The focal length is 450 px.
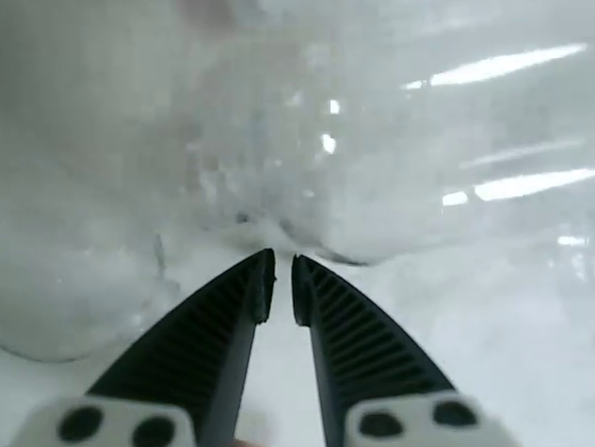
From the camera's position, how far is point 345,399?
3.37 inches

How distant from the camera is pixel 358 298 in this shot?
114 mm

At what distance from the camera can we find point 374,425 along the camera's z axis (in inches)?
3.04

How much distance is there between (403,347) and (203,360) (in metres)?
0.042

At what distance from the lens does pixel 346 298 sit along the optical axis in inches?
4.50

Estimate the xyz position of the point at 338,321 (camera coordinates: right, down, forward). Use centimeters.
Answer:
(1.0, 2.3, 10.7)

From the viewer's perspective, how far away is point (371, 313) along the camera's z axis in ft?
0.357

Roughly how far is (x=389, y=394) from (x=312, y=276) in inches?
1.76

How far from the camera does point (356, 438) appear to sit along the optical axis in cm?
7.3

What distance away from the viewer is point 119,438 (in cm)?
7.1

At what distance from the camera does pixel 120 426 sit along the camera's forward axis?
0.073m

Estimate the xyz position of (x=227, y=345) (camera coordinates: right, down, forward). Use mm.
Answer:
(-15, 27, 100)

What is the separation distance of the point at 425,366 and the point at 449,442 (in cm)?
2.1

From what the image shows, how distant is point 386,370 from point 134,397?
0.048 m

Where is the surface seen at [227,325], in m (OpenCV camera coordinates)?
(-0.016, 0.024, 0.106)

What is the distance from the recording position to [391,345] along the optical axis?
0.323 ft
